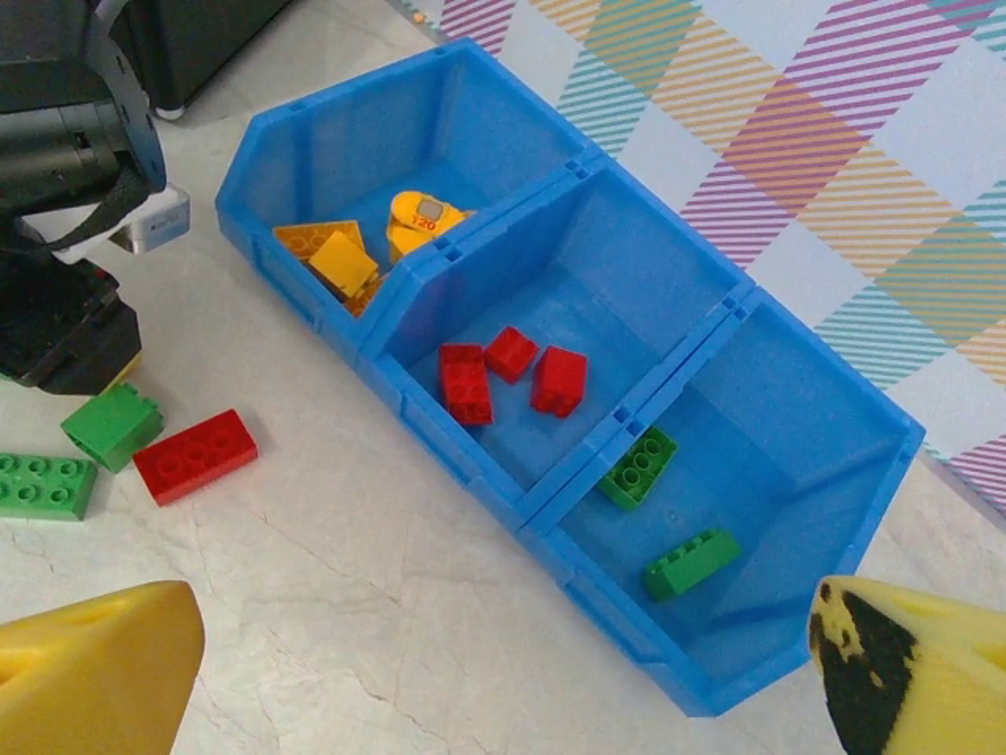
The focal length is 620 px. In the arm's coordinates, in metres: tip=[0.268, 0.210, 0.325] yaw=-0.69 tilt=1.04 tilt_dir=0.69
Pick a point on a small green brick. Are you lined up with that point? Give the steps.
Small green brick: at (117, 423)
Where the gripper would land if lowered straight down: (341, 719)
Offset right in the image ≈ -0.151 m
Offset up in the image ≈ 0.149 m
Image right, in the arm's axes = (cos(yaw), sin(yaw)) = (cos(-0.69), sin(-0.69)) = (0.771, -0.637)
Image up, in the arm's axes = (-sin(yaw), cos(yaw)) = (0.637, 0.771)
Move = offset right × image right + offset up × image up = -0.151 × (0.771, -0.637) + 0.149 × (0.637, 0.771) = (-0.022, 0.211) m
Goal = tip + move = (0.268, 0.210) + (-0.022, 0.211) = (0.246, 0.421) m
Length of the move = √((-0.022)² + 0.211²) = 0.212 m
Lined up (within 0.02 m)? 0.212 ≥ 0.02, so no
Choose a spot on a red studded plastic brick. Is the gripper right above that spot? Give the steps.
Red studded plastic brick: at (211, 449)
Where the gripper would land if lowered straight down: (341, 719)
Offset right in the image ≈ -0.098 m
Offset up in the image ≈ 0.144 m
Image right, in the arm's axes = (cos(yaw), sin(yaw)) = (cos(-0.69), sin(-0.69)) = (0.771, -0.637)
Image up, in the arm's axes = (-sin(yaw), cos(yaw)) = (0.637, 0.771)
Move = offset right × image right + offset up × image up = -0.098 × (0.771, -0.637) + 0.144 × (0.637, 0.771) = (0.016, 0.173) m
Goal = tip + move = (0.268, 0.210) + (0.016, 0.173) = (0.284, 0.383) m
Length of the move = √(0.016² + 0.173²) = 0.174 m
Lined up (within 0.02 m)? 0.174 ≥ 0.02, so no
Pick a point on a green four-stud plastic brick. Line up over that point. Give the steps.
Green four-stud plastic brick: at (626, 483)
Where the gripper would land if lowered straight down: (341, 719)
Offset right in the image ≈ 0.178 m
Offset up in the image ≈ 0.148 m
Image right, in the arm's axes = (cos(yaw), sin(yaw)) = (cos(-0.69), sin(-0.69)) = (0.771, -0.637)
Image up, in the arm's axes = (-sin(yaw), cos(yaw)) = (0.637, 0.771)
Move = offset right × image right + offset up × image up = 0.178 × (0.771, -0.637) + 0.148 × (0.637, 0.771) = (0.232, 0.001) m
Goal = tip + move = (0.268, 0.210) + (0.232, 0.001) = (0.500, 0.211) m
Length of the move = √(0.232² + 0.001²) = 0.232 m
Lined up to begin with (within 0.02 m)? 0.232 ≥ 0.02, so no
